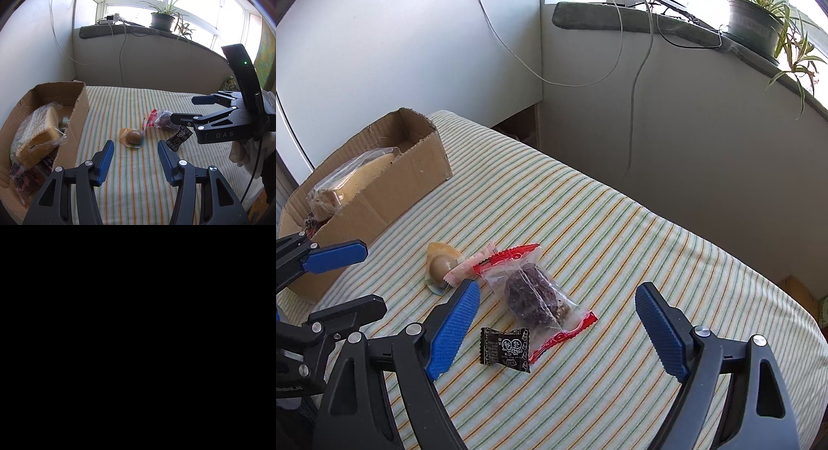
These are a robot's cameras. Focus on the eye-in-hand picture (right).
- What's the depth of the cardboard box located at (381, 207) in this frame?
- 0.181 meters
- hey which is further back, the small black sachet located at (504, 345) or the point at (585, 178)
- the point at (585, 178)
- Based on this photo, what's the distance between the striped cloth located at (628, 247) and the point at (595, 161)?
- 0.503 meters
- Along the viewing direction, how far away is the point at (471, 265)?
- 0.162 meters
- Camera-to-striped cloth located at (628, 247) range?
- 0.186 meters
